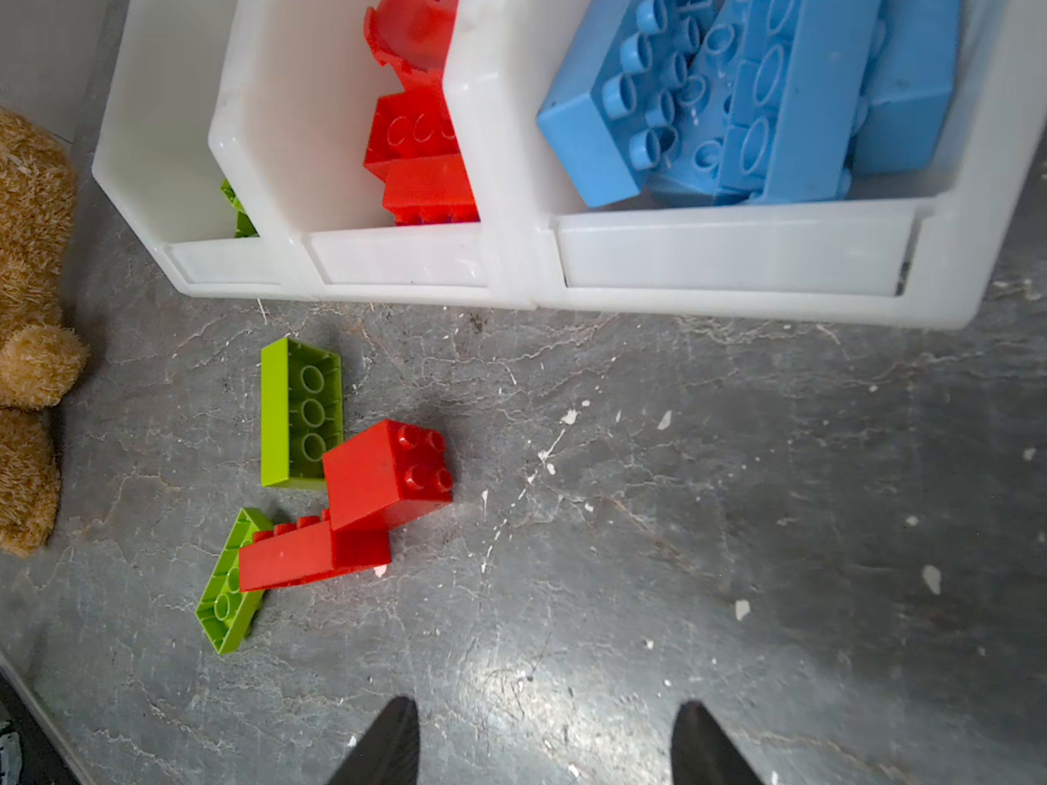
- How long is the green lego seen at 303,427, as best you can tell? Use a full sentence.
- Physically, the green lego seen at 303,427 is about 65 millimeters in length.
- Do you think the green lego seen at 303,427 or the red lego seen at 389,480 is closer to the camera? Use a full sentence.
- Of the green lego seen at 303,427 and the red lego seen at 389,480, nearest the camera position is the red lego.
